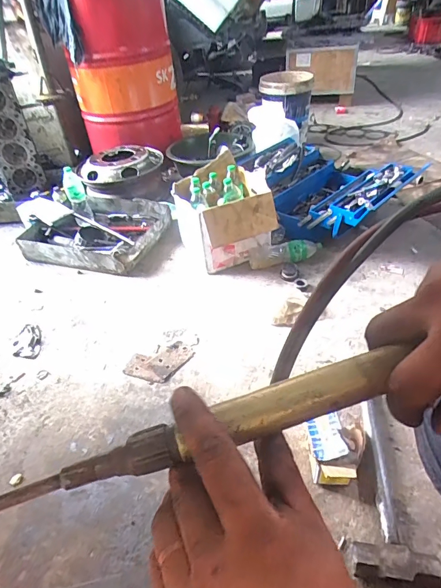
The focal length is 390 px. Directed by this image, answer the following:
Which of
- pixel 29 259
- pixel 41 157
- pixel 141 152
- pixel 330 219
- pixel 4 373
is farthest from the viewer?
pixel 41 157

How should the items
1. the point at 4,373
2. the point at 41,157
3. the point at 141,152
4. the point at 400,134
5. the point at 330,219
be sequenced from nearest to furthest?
the point at 4,373 < the point at 330,219 < the point at 141,152 < the point at 41,157 < the point at 400,134

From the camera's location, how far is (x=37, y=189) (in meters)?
1.86

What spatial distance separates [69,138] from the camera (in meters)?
2.04

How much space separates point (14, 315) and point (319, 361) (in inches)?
39.03

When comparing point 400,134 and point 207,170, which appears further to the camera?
point 400,134

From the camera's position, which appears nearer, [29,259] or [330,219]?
[330,219]

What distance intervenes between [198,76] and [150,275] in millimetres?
1676

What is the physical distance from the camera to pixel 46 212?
159.2cm

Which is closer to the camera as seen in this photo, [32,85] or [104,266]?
[104,266]

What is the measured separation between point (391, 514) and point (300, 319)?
49.0 centimetres

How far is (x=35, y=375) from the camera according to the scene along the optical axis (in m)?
1.12

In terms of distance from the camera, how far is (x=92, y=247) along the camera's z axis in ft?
4.81

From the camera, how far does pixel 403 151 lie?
2.05 m

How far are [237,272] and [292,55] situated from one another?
130.9 cm

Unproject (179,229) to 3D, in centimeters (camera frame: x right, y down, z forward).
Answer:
(-16.3, -25.3, 153.9)

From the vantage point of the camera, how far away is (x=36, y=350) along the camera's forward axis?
118.0 centimetres

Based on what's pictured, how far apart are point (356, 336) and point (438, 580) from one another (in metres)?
0.58

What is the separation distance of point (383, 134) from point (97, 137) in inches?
60.45

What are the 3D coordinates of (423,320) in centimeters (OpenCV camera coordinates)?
(11.9, 1.6, 22.9)

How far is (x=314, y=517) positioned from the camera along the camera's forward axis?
8.21 inches

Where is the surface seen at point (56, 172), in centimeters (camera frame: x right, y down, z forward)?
(-84.5, -62.2, 201.0)

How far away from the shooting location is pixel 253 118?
1.72 m
